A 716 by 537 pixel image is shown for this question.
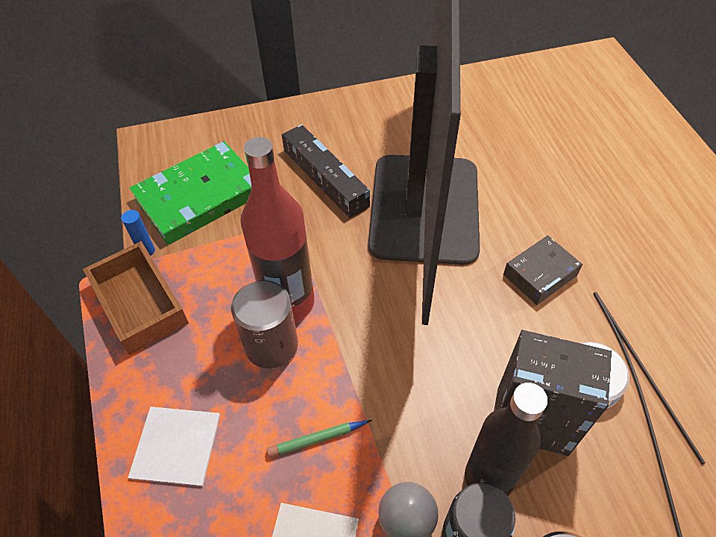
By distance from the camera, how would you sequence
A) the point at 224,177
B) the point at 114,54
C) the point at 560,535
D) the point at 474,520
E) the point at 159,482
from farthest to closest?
the point at 114,54, the point at 224,177, the point at 159,482, the point at 560,535, the point at 474,520

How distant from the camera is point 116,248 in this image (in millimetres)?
2054

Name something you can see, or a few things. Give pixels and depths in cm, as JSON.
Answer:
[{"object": "cylinder", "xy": [137, 230], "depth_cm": 89.4}, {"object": "ball", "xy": [408, 511], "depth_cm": 65.7}]

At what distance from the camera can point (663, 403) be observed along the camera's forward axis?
2.601 feet

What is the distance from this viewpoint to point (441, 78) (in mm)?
656

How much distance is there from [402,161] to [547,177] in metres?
0.244

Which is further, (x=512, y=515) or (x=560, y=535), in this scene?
(x=560, y=535)

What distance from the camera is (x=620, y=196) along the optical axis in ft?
3.290

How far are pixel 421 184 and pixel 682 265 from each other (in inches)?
16.14

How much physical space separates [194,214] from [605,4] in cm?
261.0

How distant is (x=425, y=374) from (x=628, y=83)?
2.415ft

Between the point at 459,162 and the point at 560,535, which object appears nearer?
the point at 560,535

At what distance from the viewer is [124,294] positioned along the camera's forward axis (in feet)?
2.953

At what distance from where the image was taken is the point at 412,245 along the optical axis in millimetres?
937

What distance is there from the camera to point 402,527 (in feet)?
2.150

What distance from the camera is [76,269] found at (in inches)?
79.00

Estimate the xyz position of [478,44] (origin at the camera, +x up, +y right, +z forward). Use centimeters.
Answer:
(97.7, 52.5, 268.3)

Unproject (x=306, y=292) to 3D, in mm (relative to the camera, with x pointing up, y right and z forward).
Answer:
(-33, -70, 839)
